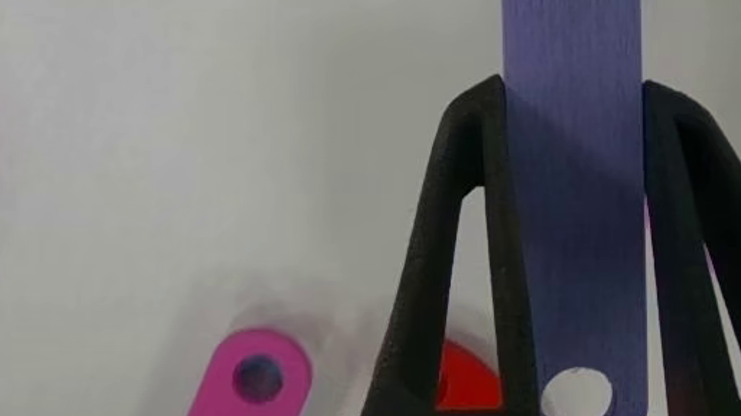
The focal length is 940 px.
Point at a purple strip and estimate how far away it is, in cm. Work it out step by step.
Pixel: (572, 116)
Opposite edges: (505, 130), (641, 126)
Size in pixels = √((641 - 505)² + (130 - 126)²) = 136 px
Actual size ≈ 1.8 cm
Depth = focal length · actual size / size in pixels = 940 · 1.8 / 136 = 12.4 cm
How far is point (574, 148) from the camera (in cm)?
12.2
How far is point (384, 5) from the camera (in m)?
0.19
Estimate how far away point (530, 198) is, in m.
0.12
